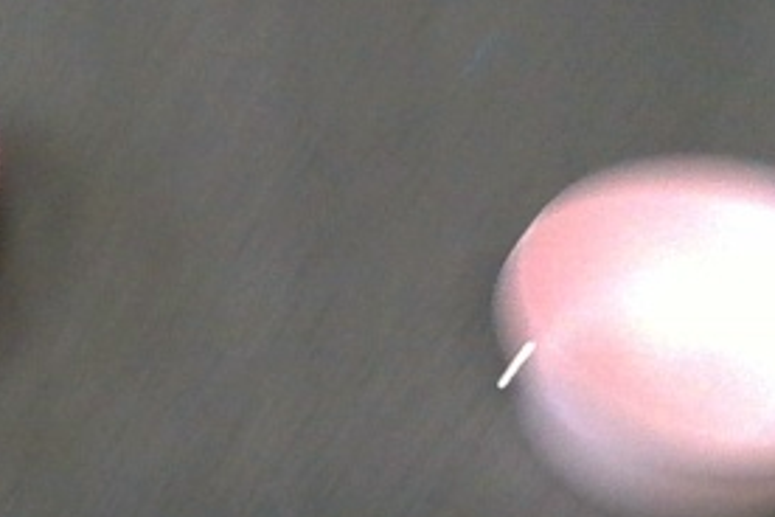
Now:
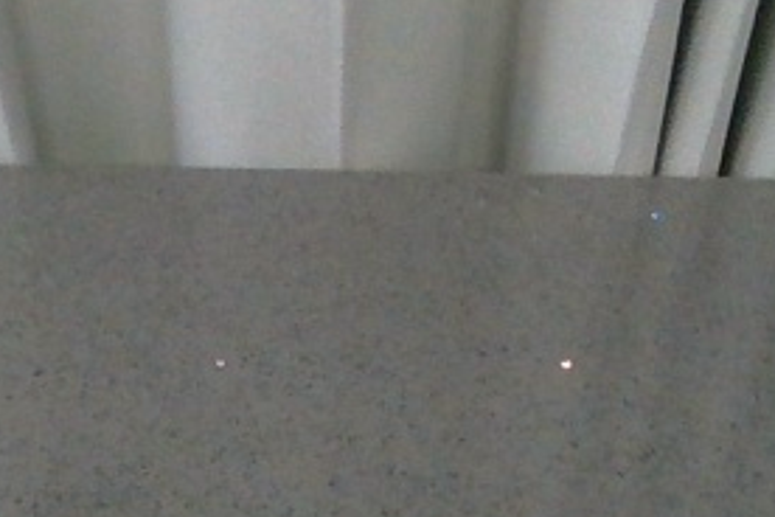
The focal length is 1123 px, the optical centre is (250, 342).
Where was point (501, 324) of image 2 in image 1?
[737, 44]
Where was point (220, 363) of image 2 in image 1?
[473, 59]
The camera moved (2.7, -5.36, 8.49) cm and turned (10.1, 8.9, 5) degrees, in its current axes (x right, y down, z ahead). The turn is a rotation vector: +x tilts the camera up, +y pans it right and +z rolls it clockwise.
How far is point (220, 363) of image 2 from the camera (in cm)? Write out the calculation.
In image 1: (473, 59)
Lens distortion: small
With the camera's turn undone = (473, 59) rotated by (-10.1, -8.9, -5) degrees = (276, 256)
Shift in y = 256 - 363 = -107 px
Pixels from centre = 256 - 342 = -86 px
Depth = (focal length · move down - pixels from centre · move ahead) / shift = (1123 · (-5.36) - (-86) · 8.49) / (-107) = (-6019.28 - (-730.14)) / (-107) = -5289.14 / (-107) = 49.4 cm
